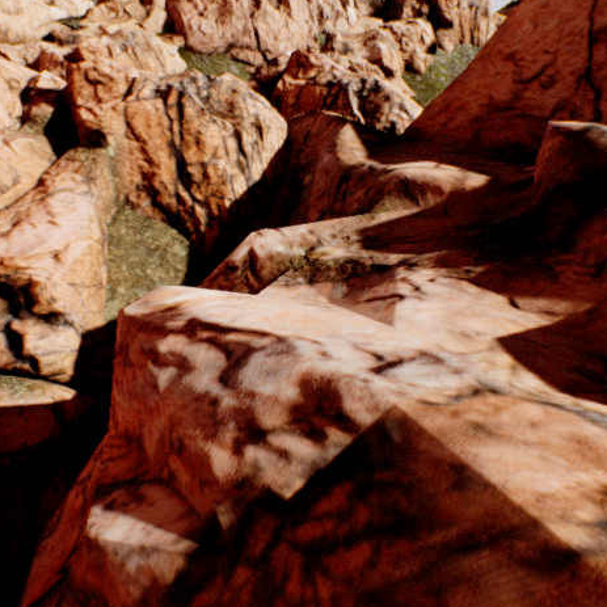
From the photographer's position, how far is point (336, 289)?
11.4 meters

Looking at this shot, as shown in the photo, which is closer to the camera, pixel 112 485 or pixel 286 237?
pixel 112 485

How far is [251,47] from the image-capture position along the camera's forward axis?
32846 mm

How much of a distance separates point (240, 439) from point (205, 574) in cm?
126

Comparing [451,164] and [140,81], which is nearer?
[451,164]

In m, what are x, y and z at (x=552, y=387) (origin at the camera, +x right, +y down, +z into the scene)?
(3.10, 1.02, 5.36)

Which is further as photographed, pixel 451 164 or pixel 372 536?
pixel 451 164

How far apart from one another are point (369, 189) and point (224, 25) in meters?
24.8

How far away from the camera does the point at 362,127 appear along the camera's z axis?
22728 mm

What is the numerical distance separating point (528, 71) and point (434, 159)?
384 inches

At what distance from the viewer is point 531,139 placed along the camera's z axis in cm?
1990

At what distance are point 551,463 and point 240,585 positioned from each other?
8.87ft

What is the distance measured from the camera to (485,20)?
49.6m

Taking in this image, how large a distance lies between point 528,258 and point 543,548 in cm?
834

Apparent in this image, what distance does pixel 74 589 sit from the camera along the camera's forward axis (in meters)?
4.47

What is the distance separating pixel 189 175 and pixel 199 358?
17.4 metres

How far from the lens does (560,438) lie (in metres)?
3.78

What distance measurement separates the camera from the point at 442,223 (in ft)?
44.4

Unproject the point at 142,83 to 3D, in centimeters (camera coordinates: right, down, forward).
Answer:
(-849, -1163, 2103)

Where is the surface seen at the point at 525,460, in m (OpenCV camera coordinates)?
(1.73, 1.21, 3.42)

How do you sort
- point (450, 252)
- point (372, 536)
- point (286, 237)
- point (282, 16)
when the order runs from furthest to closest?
point (282, 16) > point (286, 237) > point (450, 252) > point (372, 536)

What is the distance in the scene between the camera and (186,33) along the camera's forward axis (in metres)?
30.0

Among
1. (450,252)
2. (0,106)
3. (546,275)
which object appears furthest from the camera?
(0,106)
